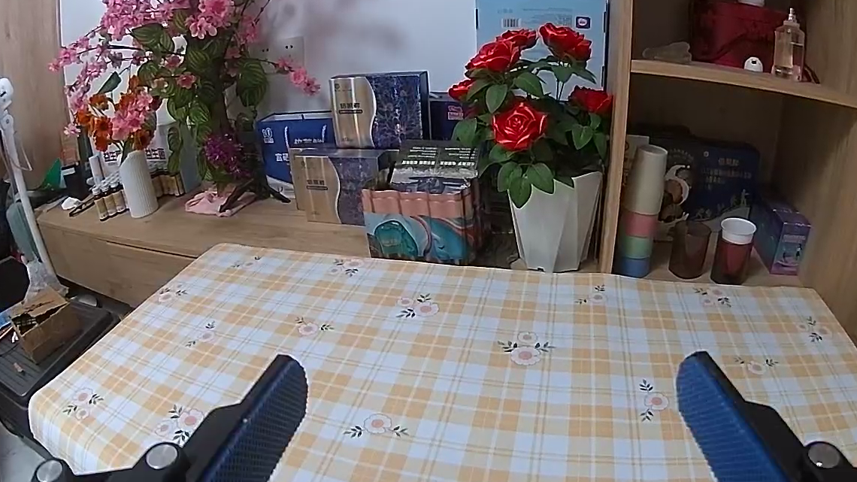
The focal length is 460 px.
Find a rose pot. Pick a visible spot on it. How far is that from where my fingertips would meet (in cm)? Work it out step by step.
Where the fingertips would meet: at (497, 359), depth ≈ 12.9 cm
Rose pot: at (552, 228), depth ≈ 77.3 cm
Ahead = object depth - fingertip depth = 77.3 - 12.9 = 64.4 cm
Right of the fingertips ≈ 9.7 cm
Down from the fingertips ≈ -4.1 cm
Distance = √(ahead² + right² + down²) = √(64.4² + 9.7² + (-4.1)²) = 65.3 cm
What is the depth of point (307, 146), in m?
1.039
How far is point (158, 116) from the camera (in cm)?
108.1
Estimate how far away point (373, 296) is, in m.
0.705
